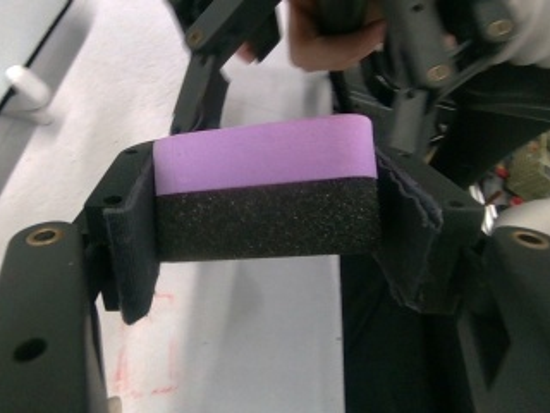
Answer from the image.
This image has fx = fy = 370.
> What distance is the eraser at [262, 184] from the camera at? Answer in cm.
Around 9.6 centimetres.
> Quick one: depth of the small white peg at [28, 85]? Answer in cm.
Approximately 18.1 centimetres.
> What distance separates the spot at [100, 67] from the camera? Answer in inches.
The spot at [100, 67] sits about 9.5 inches away.
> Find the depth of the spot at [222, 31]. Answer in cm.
Depth: 14.2 centimetres.
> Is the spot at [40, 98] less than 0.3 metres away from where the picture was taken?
yes
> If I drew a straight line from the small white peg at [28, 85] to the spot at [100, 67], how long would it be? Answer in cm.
6.9 centimetres or so.
